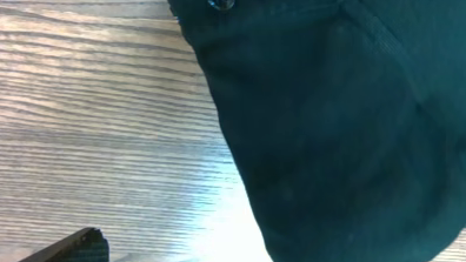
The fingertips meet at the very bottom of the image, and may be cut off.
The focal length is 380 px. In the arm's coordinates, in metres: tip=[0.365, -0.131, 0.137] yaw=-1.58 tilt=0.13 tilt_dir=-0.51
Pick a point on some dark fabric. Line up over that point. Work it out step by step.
Dark fabric: at (395, 68)
Going straight down, the gripper lands at: (274, 98)
Gap right in the image ≈ 0.069 m
Gap up in the image ≈ 0.017 m
Image right, in the arm's axes = (cos(yaw), sin(yaw)) = (cos(-1.58), sin(-1.58)) = (-0.009, -1.000)
Image up, in the arm's axes = (-sin(yaw), cos(yaw)) = (1.000, -0.009)
Move = gap right × image right + gap up × image up = 0.069 × (-0.009, -1.000) + 0.017 × (1.000, -0.009) = (0.016, -0.069) m
Goal = tip + move = (0.365, -0.131) + (0.016, -0.069) = (0.381, -0.200) m
Length of the move = √(0.016² + (-0.069)²) = 0.071 m
Lined up to begin with (within 0.02 m)? 0.071 ≥ 0.02, so no
